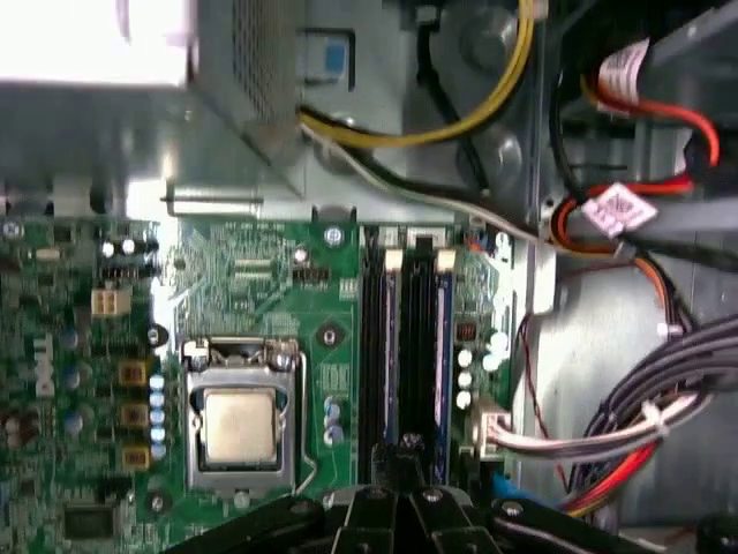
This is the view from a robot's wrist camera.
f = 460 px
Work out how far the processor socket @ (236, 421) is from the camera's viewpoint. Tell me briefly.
19.5 cm from the camera.
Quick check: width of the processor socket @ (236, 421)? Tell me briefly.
Roughly 3.3 cm.
